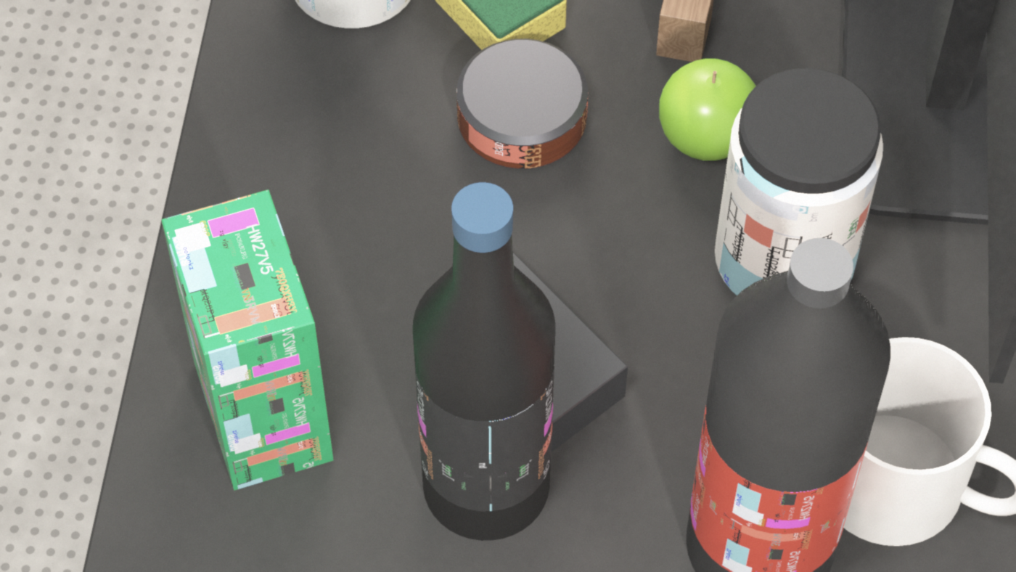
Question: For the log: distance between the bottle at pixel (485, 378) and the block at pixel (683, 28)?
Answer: 1.3 feet

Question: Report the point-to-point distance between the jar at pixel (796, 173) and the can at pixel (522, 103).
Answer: 0.8 feet

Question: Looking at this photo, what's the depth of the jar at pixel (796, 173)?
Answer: 4.4 feet

